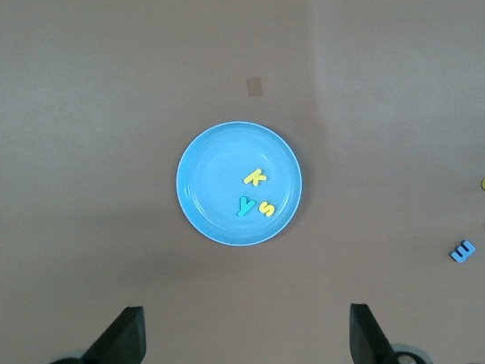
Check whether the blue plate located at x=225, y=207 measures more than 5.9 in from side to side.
Yes
